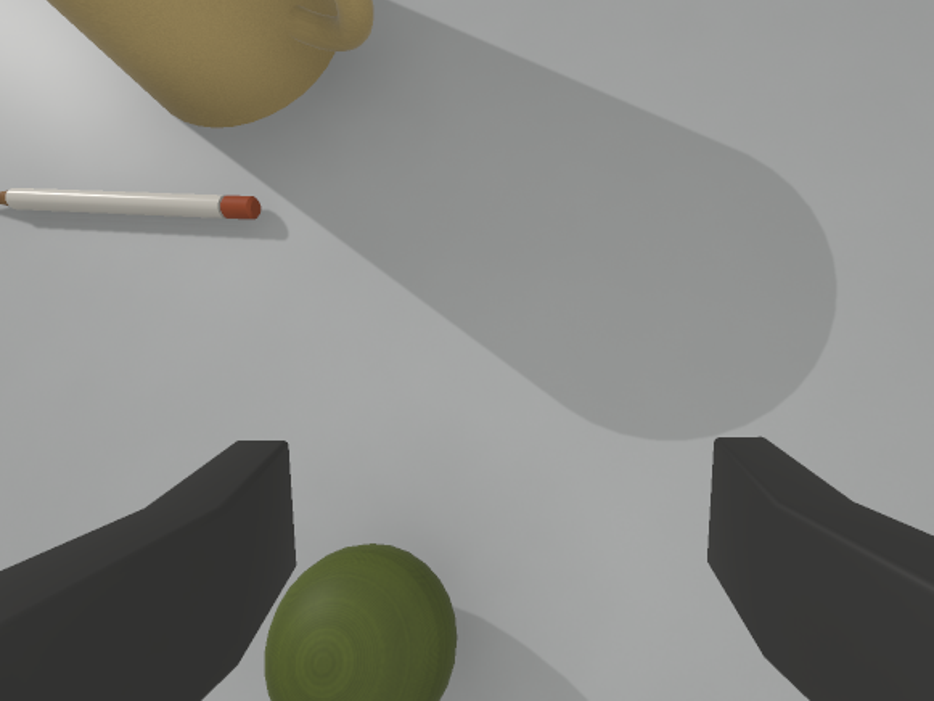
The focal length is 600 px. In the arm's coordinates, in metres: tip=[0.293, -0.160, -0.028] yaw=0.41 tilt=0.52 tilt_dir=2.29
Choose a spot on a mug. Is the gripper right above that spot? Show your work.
Mug: at (204, 8)
Where the gripper would land: (537, 508)
Error right in the image ≈ -0.085 m
Error up in the image ≈ 0.132 m
Image right, in the arm's axes = (cos(yaw), sin(yaw)) = (cos(0.41), sin(0.41)) = (0.917, 0.399)
Image up, in the arm's axes = (-sin(yaw), cos(yaw)) = (-0.399, 0.917)
Move = error right * image right + error up * image up = -0.085 * (0.917, 0.399) + 0.132 * (-0.399, 0.917) = (-0.131, 0.087) m
Goal = tip + move = (0.293, -0.160) + (-0.131, 0.087) = (0.162, -0.073) m
Distance to move = sqrt((-0.131)^2 + 0.087^2) = 0.157 m
Lined up (within 0.02 m)? 0.157 >= 0.02, so no
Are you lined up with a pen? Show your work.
Pen: at (132, 203)
Where the gripper would land: (537, 508)
Error right in the image ≈ -0.128 m
Error up in the image ≈ 0.096 m
Image right, in the arm's axes = (cos(yaw), sin(yaw)) = (cos(0.41), sin(0.41)) = (0.917, 0.399)
Image up, in the arm's axes = (-sin(yaw), cos(yaw)) = (-0.399, 0.917)
Move = error right * image right + error up * image up = -0.128 * (0.917, 0.399) + 0.096 * (-0.399, 0.917) = (-0.156, 0.037) m
Goal = tip + move = (0.293, -0.160) + (-0.156, 0.037) = (0.137, -0.123) m
Distance to move = sqrt((-0.156)^2 + 0.037^2) = 0.160 m
Lined up (within 0.02 m)? 0.160 >= 0.02, so no
